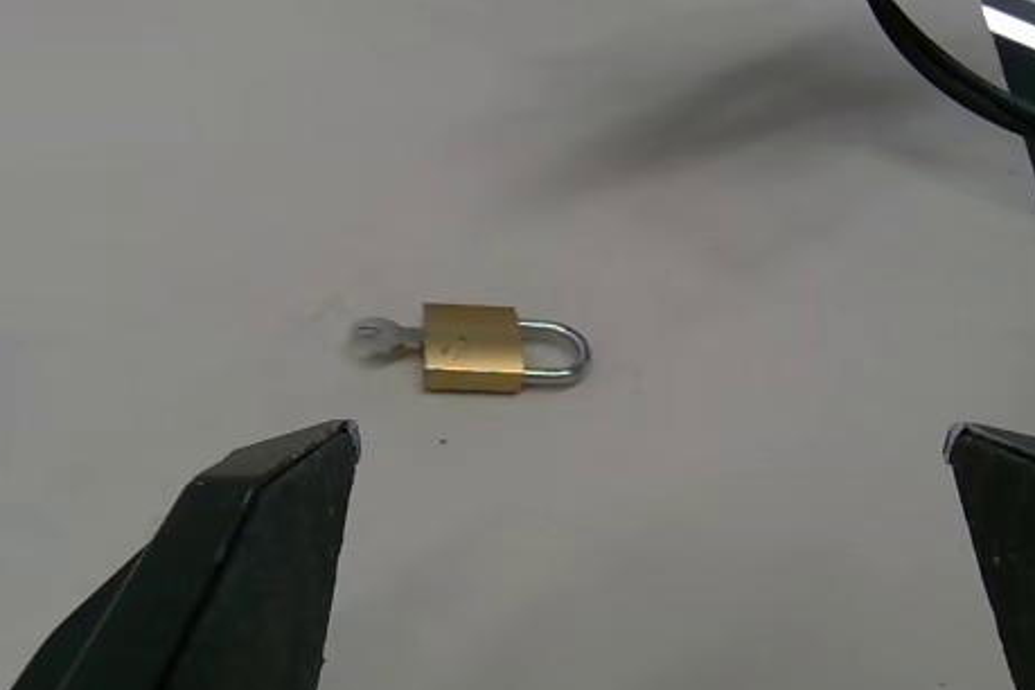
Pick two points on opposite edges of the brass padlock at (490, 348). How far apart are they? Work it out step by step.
True size ~ 6.3 cm
Edges: (354, 344), (588, 352)
Apparent size = sqrt((588 - 354)**2 + (352 - 344)**2) = 234 px
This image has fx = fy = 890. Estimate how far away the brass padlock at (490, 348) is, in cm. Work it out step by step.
Distance from the camera = focal length * true size / apparent size = 890 * 6.3 / 234 = 24.0 cm
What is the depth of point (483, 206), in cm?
27.8
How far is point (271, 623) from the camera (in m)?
0.075
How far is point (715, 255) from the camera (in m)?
0.283
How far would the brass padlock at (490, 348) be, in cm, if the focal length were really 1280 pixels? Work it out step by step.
Distance from the camera = focal length * true size / apparent size = 1280 * 6.3 / 234 = 34.5 cm
